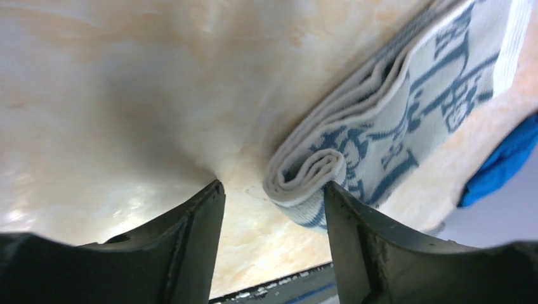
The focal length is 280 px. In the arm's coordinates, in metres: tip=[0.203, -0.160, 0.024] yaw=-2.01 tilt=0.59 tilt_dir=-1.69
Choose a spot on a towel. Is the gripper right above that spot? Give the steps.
Towel: pixel (386, 118)
Spot straight below the gripper: (266, 178)
Gap right in the image ≈ 0.080 m
Gap up in the image ≈ 0.019 m
Image right, in the arm's axes = (cos(yaw), sin(yaw)) = (cos(-2.01), sin(-2.01)) = (-0.425, -0.905)
Image up, in the arm's axes = (-sin(yaw), cos(yaw)) = (0.905, -0.425)
Move = gap right × image right + gap up × image up = 0.080 × (-0.425, -0.905) + 0.019 × (0.905, -0.425) = (-0.017, -0.080) m
Target = tip + move = (0.203, -0.160) + (-0.017, -0.080) = (0.186, -0.240) m
Length of the move = √((-0.017)² + (-0.080)²) = 0.082 m
Lined up (within 0.02 m)? 0.082 ≥ 0.02, so no
